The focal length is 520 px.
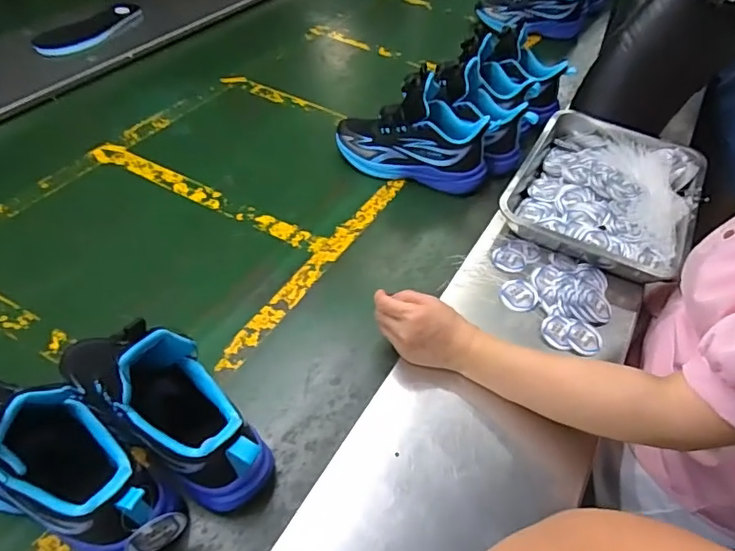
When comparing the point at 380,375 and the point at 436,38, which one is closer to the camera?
the point at 380,375

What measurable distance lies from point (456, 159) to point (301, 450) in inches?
19.09

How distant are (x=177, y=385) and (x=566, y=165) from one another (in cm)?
63.7

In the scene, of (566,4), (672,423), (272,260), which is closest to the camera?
(672,423)

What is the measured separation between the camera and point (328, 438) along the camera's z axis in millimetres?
549

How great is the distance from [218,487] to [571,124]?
78.0cm

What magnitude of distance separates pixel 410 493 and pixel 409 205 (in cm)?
46.8

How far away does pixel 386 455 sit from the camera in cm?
51.6

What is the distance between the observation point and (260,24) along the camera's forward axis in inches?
46.09

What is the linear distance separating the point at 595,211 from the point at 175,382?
58.6 cm

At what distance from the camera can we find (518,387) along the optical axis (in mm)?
531

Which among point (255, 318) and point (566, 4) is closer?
point (255, 318)

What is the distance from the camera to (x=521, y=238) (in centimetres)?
73.2

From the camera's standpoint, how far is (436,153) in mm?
802

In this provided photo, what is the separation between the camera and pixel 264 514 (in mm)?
502

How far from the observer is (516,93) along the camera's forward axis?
0.874 metres

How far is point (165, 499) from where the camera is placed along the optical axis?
47.6 cm

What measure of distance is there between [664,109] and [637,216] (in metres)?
0.235

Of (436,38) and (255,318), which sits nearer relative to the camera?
(255,318)

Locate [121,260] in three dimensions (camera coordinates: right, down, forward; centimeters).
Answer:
(-31.9, -1.6, 72.9)

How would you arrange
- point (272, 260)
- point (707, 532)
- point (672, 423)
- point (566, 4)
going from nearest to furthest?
point (672, 423) < point (707, 532) < point (272, 260) < point (566, 4)

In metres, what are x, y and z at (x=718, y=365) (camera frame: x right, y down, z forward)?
(0.288, 0.074, 0.399)

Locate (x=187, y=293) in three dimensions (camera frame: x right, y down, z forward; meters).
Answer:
(-0.227, 0.026, 0.698)
